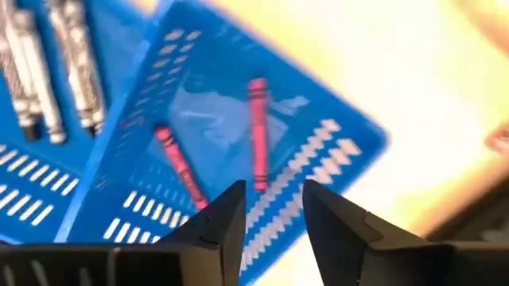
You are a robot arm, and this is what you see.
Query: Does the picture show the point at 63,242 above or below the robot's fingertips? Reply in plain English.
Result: The point at 63,242 appears below the robot's fingertips in the picture.
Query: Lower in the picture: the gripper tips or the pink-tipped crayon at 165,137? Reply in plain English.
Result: The gripper tips are lower in the picture.
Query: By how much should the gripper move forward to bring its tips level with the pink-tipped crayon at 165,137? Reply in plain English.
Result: Looking down the gripper's axis, the fingertips are behind the pink-tipped crayon at 165,137 by 65 millimeters.
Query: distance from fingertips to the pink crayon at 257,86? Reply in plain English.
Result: Measured at the fingertips, my distance to the pink crayon at 257,86 is 70 millimeters.
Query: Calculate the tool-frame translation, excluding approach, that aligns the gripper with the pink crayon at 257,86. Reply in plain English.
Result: In the end effector's frame, pointing the fingers straight at the pink crayon at 257,86 calls for a shift of 8 millimeters left and 34 millimeters up.
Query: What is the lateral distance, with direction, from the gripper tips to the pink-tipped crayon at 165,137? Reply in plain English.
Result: Relative to the jaws, the side-to-side position of the pink-tipped crayon at 165,137 is 68 millimeters left.
